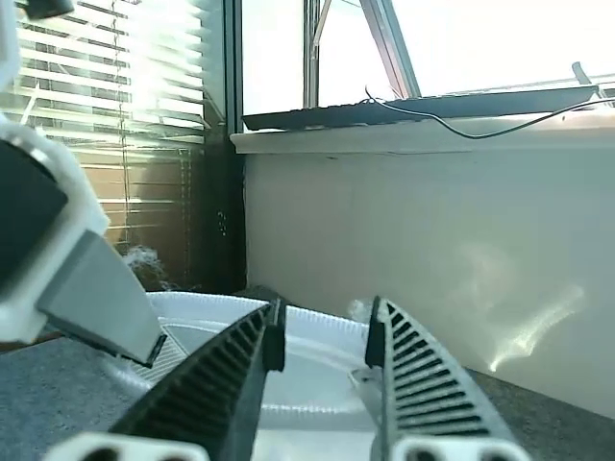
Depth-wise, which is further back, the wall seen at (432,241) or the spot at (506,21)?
The spot at (506,21)

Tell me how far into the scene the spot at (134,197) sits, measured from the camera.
66.5 centimeters

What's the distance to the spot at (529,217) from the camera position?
42.0 centimeters

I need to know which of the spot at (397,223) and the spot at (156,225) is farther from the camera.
The spot at (156,225)

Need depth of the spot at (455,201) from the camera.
47.3 centimeters

